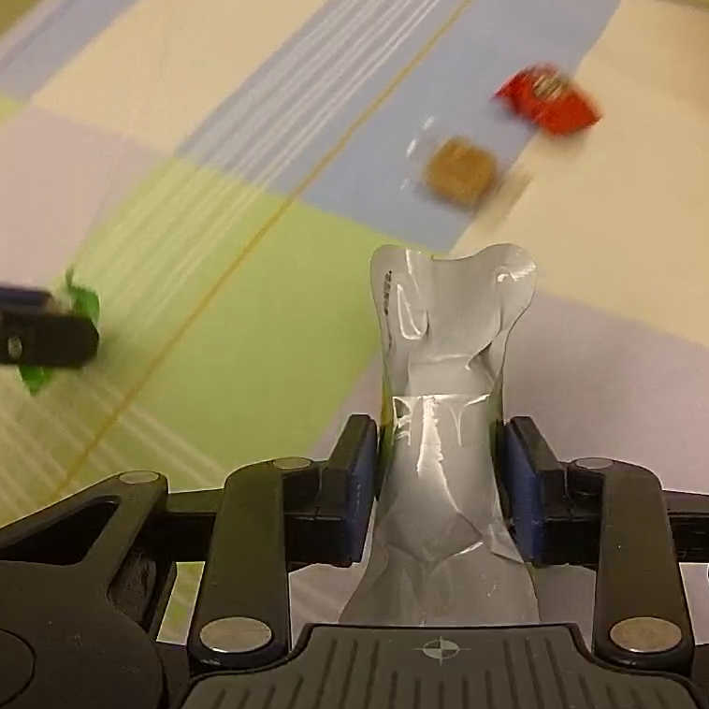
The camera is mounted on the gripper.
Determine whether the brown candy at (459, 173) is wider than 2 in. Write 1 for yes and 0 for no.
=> 0
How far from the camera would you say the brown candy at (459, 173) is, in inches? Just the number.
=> 9.8
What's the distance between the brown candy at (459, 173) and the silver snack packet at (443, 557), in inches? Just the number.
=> 6.2
